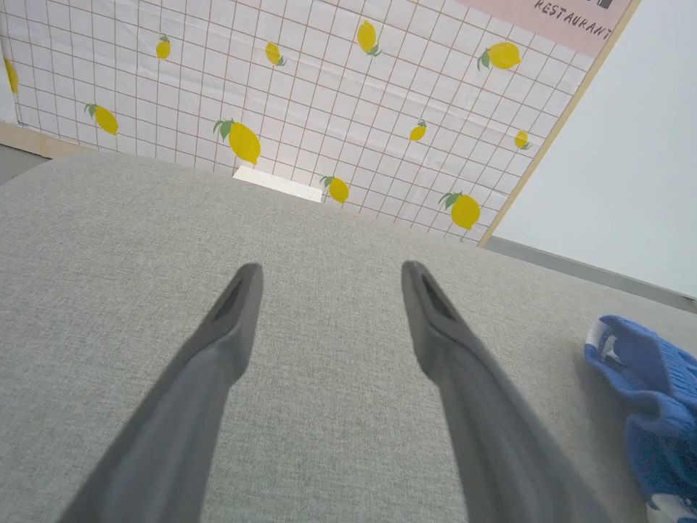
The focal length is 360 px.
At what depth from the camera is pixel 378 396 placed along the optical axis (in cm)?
22.3

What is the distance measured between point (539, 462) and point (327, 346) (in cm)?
18.3

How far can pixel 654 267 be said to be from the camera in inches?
51.67

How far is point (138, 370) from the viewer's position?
187mm

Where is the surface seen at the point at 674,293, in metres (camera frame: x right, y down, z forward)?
(1.209, 0.117, 1.398)

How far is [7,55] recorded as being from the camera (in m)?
0.710

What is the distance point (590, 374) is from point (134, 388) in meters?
0.337

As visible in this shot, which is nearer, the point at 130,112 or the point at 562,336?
the point at 562,336

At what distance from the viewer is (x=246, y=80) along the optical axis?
0.763 m

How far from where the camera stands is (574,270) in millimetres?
1296

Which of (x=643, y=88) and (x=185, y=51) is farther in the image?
(x=643, y=88)

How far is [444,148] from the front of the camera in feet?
2.824

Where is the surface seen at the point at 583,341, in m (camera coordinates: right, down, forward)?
(0.216, 0.074, 0.349)

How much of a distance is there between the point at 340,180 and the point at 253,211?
584 mm

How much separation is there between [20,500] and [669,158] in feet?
4.828

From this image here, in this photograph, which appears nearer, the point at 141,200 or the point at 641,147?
the point at 141,200

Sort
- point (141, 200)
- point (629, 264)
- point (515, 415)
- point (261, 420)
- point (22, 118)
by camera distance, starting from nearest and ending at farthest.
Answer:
1. point (515, 415)
2. point (261, 420)
3. point (141, 200)
4. point (22, 118)
5. point (629, 264)

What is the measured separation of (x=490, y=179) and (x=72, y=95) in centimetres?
102.9

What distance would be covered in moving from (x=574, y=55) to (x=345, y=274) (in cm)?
77.6

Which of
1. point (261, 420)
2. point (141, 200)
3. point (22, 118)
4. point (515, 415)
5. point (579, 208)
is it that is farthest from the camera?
point (579, 208)

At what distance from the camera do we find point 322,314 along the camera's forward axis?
0.859ft

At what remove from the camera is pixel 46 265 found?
222 millimetres

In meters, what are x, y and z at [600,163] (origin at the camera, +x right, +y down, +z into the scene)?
(0.732, -0.285, 1.080)
